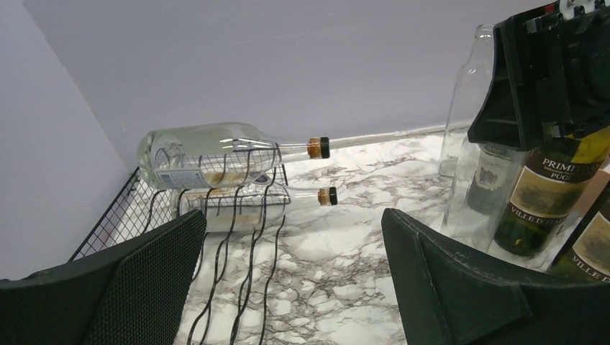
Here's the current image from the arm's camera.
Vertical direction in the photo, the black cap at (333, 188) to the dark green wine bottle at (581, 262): down.
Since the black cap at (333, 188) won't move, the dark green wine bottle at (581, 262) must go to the left in the image to meet it.
